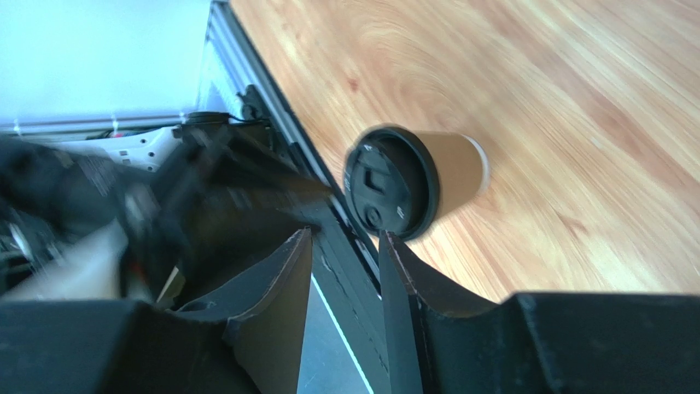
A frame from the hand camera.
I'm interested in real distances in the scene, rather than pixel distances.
- What's the length of the vector from point column 170, row 202 to point column 556, row 103? No need to be exact.
- 254 mm.
- What's the length of the vector from point column 31, row 235 to point column 309, row 102? No need to be exact.
- 362 mm.
- What's the length of the vector from point column 34, row 70 to point column 135, row 67? No need to be exact.
- 159 mm.
- Who is nearer to the camera, point column 309, row 102 or point column 34, row 70?
- Point column 309, row 102.
- Find the distance between point column 187, row 43 and the camera. No need to be exact.
- 722 mm.
- What is the depth value of point column 170, row 202? No need to be exact.
- 164 mm.
- Camera distance of point column 31, row 235? No need to be exact.
- 170 mm.
- Which has the larger depth value, point column 135, row 67 or point column 556, row 103?
- Point column 135, row 67.
